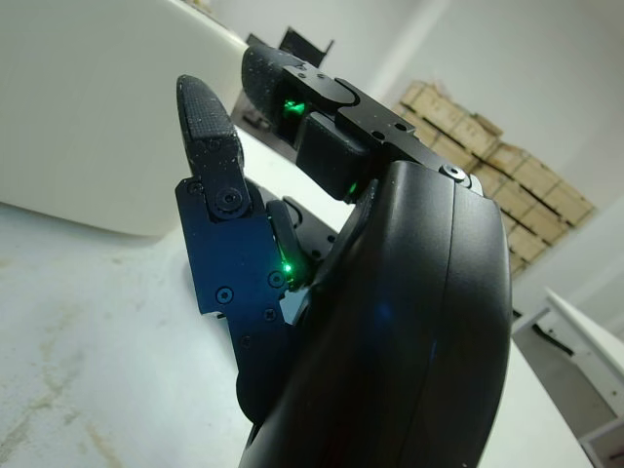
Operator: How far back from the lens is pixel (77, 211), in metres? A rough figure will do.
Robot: 0.18
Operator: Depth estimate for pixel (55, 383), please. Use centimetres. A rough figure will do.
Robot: 13
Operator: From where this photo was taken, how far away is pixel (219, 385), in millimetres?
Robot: 169
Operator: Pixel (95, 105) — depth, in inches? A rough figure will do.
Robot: 6
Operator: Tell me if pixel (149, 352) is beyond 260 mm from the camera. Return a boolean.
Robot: False
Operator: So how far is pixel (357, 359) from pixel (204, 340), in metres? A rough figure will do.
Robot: 0.16
